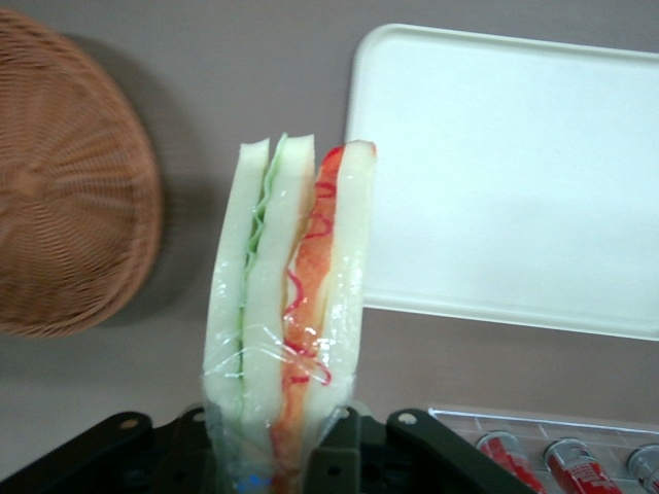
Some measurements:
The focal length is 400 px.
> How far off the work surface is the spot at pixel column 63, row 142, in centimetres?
1.9 cm
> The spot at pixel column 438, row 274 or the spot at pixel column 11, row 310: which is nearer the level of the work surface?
the spot at pixel column 438, row 274
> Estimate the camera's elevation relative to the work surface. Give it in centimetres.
39.6 cm
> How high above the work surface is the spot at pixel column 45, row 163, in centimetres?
2.0 cm
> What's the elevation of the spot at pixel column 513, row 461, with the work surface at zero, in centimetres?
3.9 cm
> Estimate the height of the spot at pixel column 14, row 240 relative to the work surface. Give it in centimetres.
1.5 cm
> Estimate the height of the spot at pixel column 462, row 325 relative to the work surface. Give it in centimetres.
0.0 cm
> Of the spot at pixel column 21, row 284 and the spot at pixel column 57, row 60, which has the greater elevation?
the spot at pixel column 57, row 60
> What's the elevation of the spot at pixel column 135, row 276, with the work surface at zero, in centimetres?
5.5 cm
